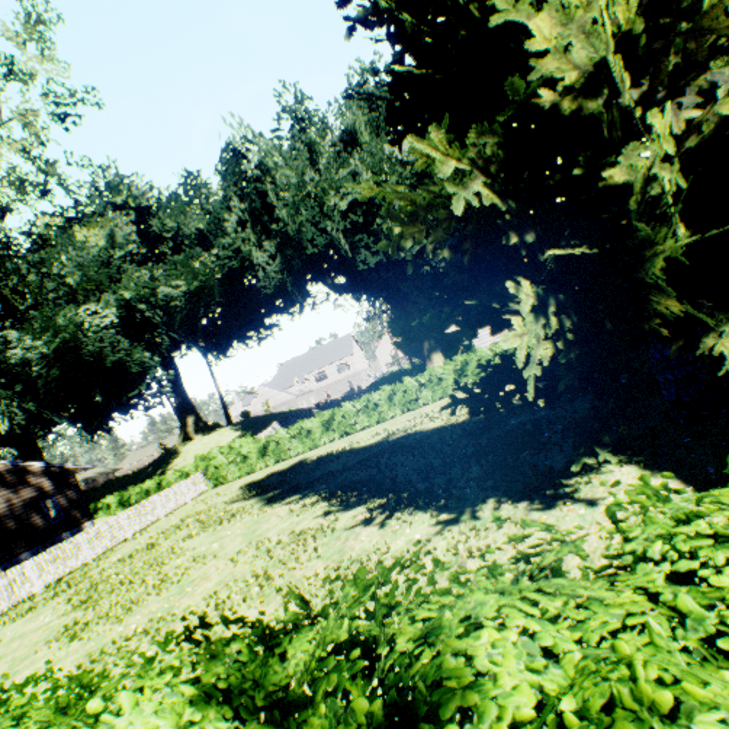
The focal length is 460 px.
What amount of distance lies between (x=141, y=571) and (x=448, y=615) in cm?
1595

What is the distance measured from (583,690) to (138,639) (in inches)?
380

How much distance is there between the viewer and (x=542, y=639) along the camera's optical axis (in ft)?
4.14

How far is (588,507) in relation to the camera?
20.8ft

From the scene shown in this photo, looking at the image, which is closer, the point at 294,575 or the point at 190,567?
the point at 294,575

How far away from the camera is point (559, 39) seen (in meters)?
5.97

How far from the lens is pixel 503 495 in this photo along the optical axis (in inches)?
319

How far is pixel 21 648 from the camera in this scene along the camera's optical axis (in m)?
11.4

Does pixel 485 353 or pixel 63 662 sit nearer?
pixel 63 662

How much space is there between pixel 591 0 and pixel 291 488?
635 inches

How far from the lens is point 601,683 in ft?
3.66

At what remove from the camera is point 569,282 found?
23.6 ft

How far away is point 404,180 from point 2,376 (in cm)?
3474

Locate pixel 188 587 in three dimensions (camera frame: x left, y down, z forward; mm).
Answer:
(4049, 5158, 10637)

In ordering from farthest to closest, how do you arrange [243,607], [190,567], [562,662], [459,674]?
1. [190,567]
2. [243,607]
3. [562,662]
4. [459,674]

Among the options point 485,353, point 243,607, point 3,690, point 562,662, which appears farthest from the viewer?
point 485,353

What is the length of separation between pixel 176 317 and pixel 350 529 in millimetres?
51308

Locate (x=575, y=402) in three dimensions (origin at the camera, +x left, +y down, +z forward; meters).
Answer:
(-5.85, 1.08, 12.62)

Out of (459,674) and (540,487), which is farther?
(540,487)

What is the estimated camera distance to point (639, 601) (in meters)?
1.43

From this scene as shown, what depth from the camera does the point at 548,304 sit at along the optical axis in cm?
647

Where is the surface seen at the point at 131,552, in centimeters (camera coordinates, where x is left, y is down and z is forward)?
(938, 763, 1877)

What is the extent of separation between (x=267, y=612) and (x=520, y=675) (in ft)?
23.9
